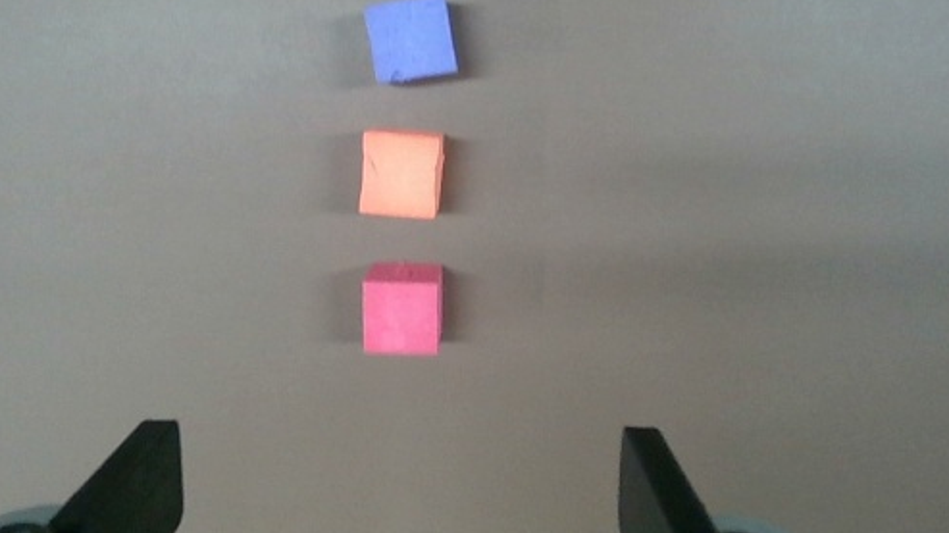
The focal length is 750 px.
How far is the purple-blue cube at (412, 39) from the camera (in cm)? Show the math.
Actual span ~ 5.9 cm
Endpoints: (371, 46), (449, 33)
Span in pixels = sqrt((449 - 371)**2 + (46 - 33)**2) = 79 px
Depth = focal length * actual span / span in pixels = 750 * 5.9 / 79 = 56.0 cm
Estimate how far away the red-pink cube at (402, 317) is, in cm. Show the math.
Actual span ~ 7.4 cm
Endpoints: (402, 262), (402, 353)
Span in pixels = 353 - 262 = 91 px
Depth = focal length * actual span / span in pixels = 750 * 7.4 / 91 = 61.0 cm
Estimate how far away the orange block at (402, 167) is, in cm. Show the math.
Actual span ~ 6.6 cm
Endpoints: (398, 217), (405, 132)
Span in pixels = sqrt((405 - 398)**2 + (217 - 132)**2) = 85 px
Depth = focal length * actual span / span in pixels = 750 * 6.6 / 85 = 58.2 cm
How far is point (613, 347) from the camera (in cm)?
64.6
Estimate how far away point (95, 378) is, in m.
0.671
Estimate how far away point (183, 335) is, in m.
0.662
